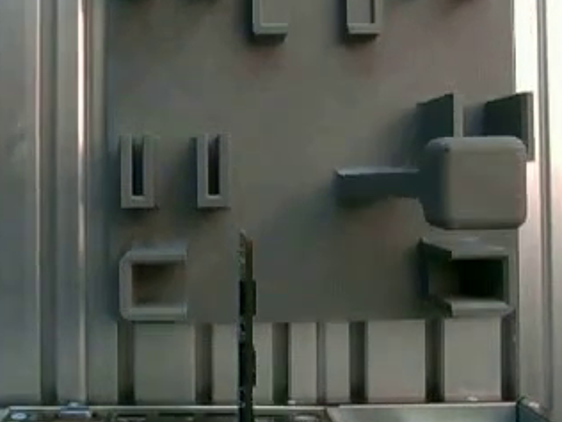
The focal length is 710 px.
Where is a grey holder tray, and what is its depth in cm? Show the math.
Location: (299, 41)
Edges: (106, 110), (528, 105)
Size in pixels = √((528 − 106)² + (110 − 105)²) = 422 px
Physical size ≈ 20.0 cm
Distance from the camera = focal length × physical size / size in pixels = 710 × 20.0 / 422 = 33.6 cm
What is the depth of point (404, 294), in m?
0.358
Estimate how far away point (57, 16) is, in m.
0.361
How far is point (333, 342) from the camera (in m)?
0.361
